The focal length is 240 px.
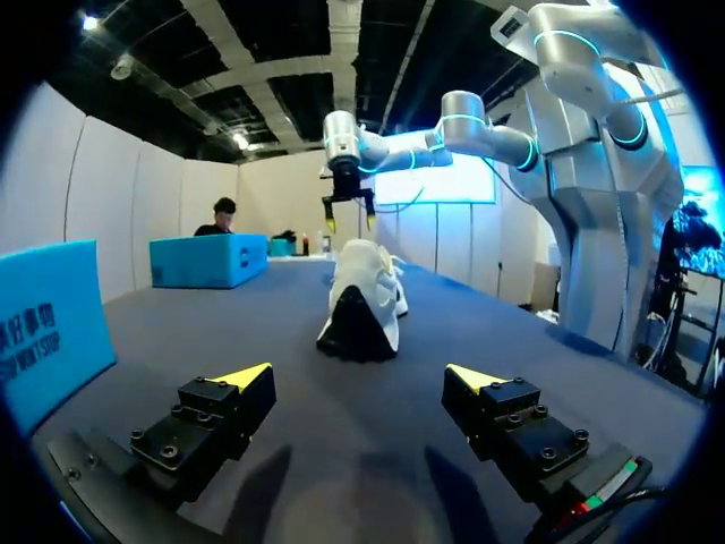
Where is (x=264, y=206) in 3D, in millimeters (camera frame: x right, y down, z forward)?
(-1144, -844, 2609)

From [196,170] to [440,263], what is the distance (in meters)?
2.98

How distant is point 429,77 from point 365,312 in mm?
4203

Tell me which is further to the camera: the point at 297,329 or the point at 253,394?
the point at 297,329

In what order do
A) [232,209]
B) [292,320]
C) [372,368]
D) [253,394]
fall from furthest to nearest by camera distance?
1. [232,209]
2. [292,320]
3. [372,368]
4. [253,394]

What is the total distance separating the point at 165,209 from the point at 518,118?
9.430ft

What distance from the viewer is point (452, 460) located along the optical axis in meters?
0.11

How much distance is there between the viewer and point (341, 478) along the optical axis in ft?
0.32

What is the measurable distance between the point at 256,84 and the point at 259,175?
1.90 m

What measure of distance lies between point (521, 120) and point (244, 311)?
937 millimetres

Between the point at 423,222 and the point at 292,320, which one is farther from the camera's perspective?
the point at 423,222

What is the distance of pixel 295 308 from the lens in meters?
0.42

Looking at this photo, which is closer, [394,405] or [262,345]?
[394,405]

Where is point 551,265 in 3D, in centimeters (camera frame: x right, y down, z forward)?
(234.6, -14.8, 226.7)

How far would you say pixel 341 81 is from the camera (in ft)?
9.55

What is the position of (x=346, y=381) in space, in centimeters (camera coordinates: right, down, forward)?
(-1.3, 9.5, 20.6)

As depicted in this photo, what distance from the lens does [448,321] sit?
363mm

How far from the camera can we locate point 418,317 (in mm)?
384

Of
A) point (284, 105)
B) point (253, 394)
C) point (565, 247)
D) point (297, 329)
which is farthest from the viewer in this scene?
point (284, 105)

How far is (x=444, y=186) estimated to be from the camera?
5.671 ft

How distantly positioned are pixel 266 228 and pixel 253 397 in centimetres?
283.9

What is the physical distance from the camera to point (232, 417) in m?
0.06

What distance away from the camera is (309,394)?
0.595 ft
